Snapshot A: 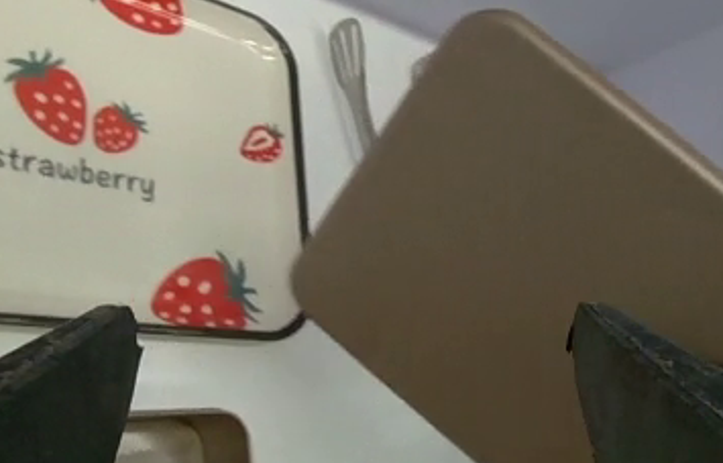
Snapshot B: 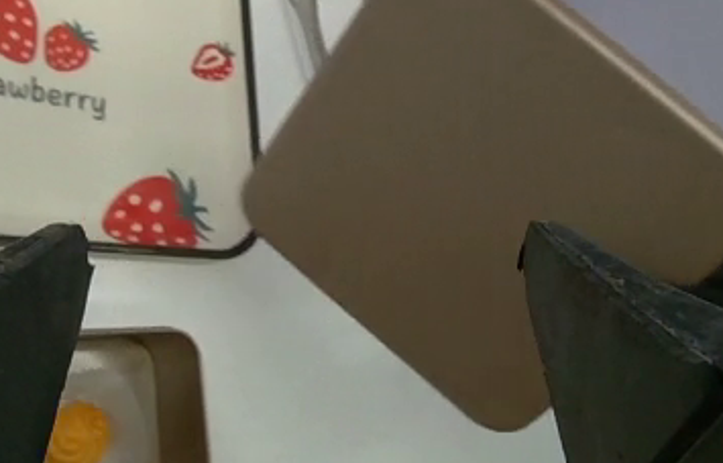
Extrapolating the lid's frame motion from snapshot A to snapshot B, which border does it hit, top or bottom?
Top.

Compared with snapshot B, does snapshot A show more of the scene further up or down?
Up.

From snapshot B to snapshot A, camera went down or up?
Up.

